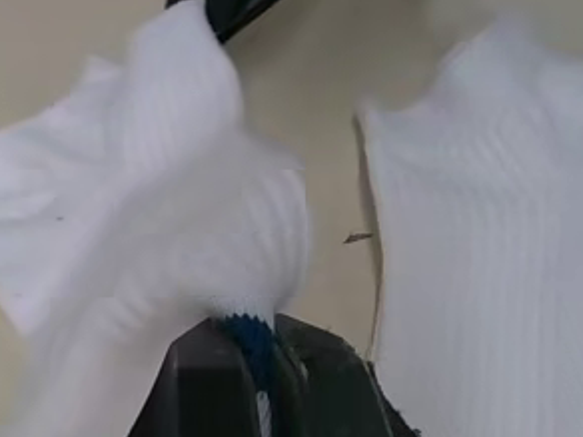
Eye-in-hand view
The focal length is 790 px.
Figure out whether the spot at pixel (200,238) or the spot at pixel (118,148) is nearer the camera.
The spot at pixel (200,238).

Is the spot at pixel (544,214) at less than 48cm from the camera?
Yes.

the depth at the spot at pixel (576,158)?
Roughly 21.3cm.

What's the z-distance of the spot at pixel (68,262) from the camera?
Roughly 20.2cm.

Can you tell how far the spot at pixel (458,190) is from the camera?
Roughly 21.0cm.

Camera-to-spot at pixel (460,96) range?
Roughly 23.3cm.

